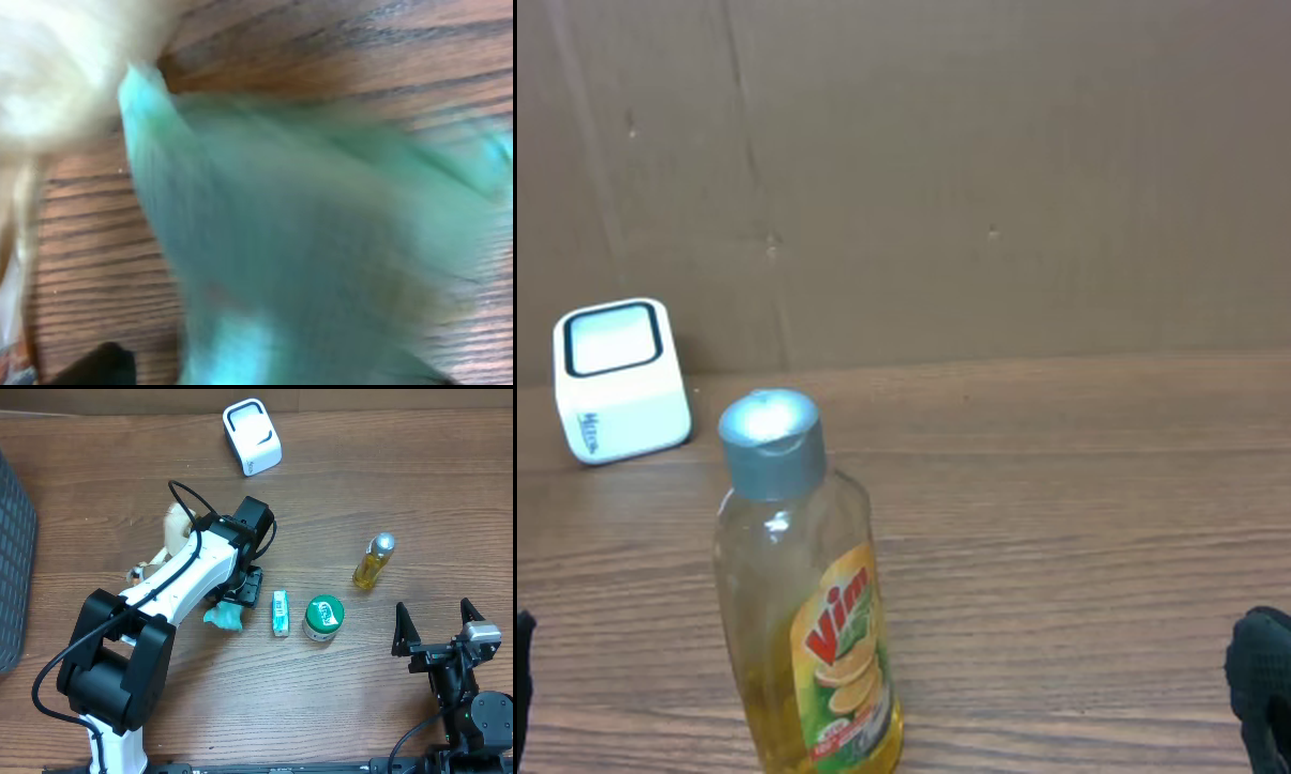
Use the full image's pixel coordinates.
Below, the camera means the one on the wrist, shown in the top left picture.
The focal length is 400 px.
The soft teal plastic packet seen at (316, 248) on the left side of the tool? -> no
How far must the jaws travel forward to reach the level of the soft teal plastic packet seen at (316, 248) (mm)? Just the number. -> 26
